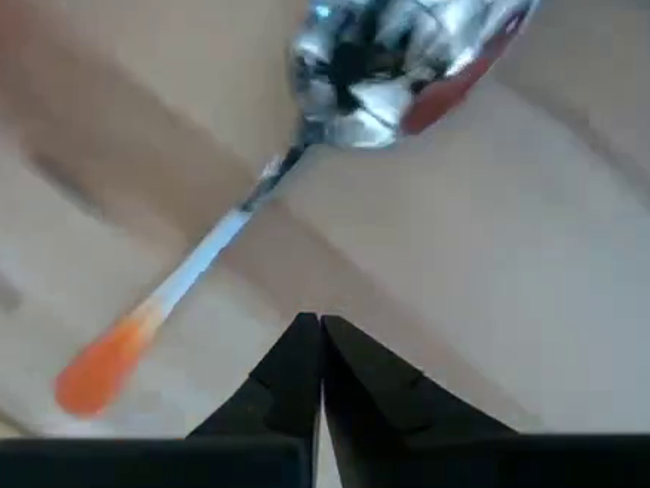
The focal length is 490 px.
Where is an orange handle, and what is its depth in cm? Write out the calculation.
Position in the image: (91, 380)
Edge pixels: (92, 344), (128, 379)
Apparent span = √((128 − 92)² + (379 − 344)²) = 50 px
Actual span ≈ 1.9 cm
Distance = focal length × actual span / apparent span = 490 × 1.9 / 50 = 18.6 cm
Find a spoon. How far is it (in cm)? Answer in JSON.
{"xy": [396, 45], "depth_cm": 11.1}
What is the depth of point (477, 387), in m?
0.158
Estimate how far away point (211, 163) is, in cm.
14.5
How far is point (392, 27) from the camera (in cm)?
11.0
